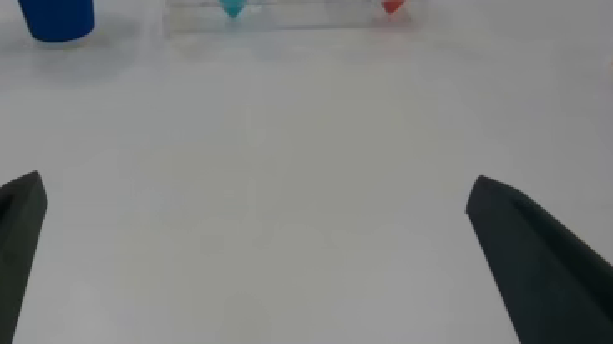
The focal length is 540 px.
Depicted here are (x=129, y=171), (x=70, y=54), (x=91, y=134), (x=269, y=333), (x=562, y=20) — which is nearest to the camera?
(x=269, y=333)

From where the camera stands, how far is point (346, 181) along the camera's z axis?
1.150 feet

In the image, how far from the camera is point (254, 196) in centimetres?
33.2

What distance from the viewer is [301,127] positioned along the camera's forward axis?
393 millimetres

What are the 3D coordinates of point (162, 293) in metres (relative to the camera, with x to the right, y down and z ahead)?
(-0.074, 0.062, 0.268)

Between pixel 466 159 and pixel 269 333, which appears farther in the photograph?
pixel 466 159

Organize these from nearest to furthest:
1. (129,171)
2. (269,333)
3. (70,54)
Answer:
1. (269,333)
2. (129,171)
3. (70,54)

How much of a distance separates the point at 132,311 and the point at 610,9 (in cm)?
54.7

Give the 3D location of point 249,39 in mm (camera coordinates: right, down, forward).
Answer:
(-53, -120, 497)

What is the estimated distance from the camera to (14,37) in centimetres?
47.4

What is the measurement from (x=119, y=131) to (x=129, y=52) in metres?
0.120

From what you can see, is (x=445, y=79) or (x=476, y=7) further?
(x=476, y=7)

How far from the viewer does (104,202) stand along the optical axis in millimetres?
316

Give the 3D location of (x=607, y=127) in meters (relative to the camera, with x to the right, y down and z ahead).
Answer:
(0.207, -0.030, 0.420)

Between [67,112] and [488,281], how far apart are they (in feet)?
1.000

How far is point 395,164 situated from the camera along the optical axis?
0.369m

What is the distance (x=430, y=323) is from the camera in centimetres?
27.2

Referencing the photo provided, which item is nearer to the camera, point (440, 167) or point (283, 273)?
point (283, 273)

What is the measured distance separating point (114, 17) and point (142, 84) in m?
0.134

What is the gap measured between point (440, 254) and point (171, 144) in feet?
0.613

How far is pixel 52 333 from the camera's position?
0.792 ft

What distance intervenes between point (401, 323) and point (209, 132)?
0.189m

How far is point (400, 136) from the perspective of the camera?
39.4 cm
